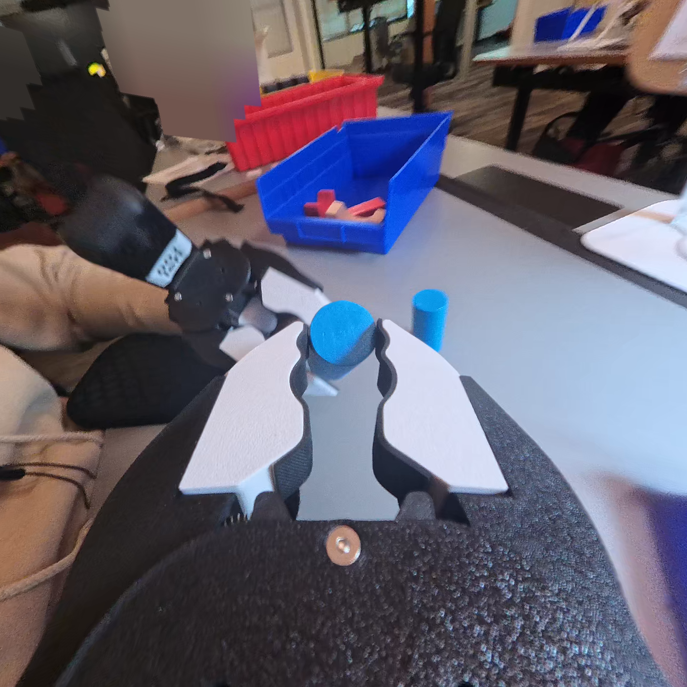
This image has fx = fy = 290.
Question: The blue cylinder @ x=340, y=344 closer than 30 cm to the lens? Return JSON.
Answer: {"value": true}

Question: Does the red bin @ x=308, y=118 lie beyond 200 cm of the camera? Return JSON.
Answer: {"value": false}

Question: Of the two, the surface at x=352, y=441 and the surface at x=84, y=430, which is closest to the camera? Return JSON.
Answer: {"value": "surface at x=352, y=441"}

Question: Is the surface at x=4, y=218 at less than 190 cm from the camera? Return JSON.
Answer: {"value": false}

